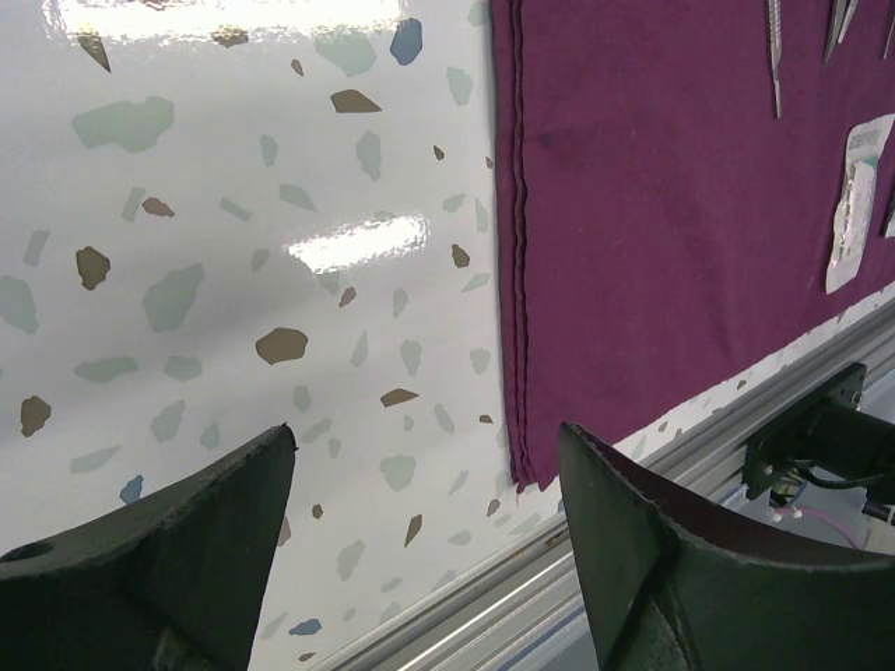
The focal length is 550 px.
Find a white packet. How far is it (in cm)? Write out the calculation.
Pixel: (869, 139)
Endpoints: (832, 290), (872, 120)
Apparent span = √((872 - 832)² + (290 - 120)²) = 175 px
Real span ≈ 13.1 cm
Depth = focal length × real span / apparent span = 550 × 13.1 / 175 = 41.2 cm
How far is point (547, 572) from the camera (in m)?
0.351
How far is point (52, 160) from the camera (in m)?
0.146
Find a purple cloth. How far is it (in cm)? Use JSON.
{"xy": [666, 210], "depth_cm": 29.3}
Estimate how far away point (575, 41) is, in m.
0.223
